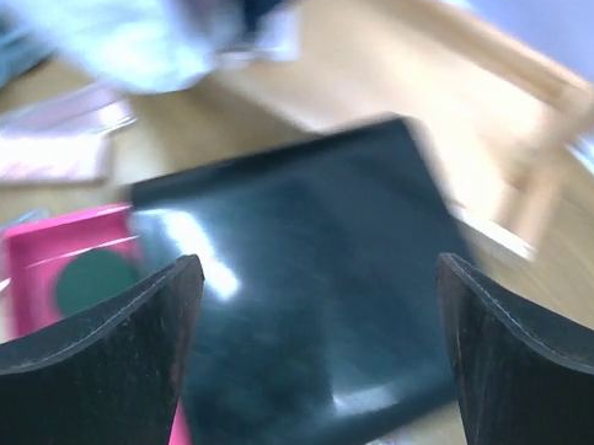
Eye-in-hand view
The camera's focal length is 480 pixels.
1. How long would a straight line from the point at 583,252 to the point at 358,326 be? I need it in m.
approx 0.366 m
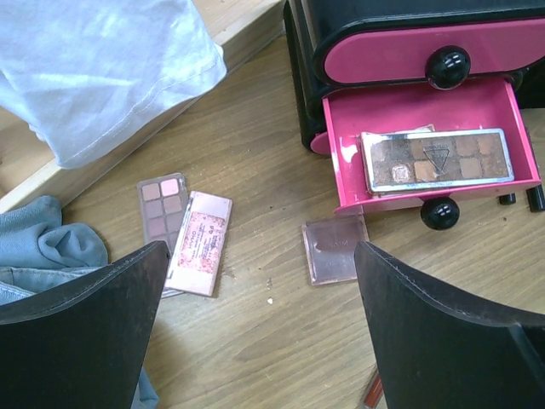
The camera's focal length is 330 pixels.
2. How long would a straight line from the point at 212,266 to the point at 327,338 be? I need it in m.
approx 0.134 m
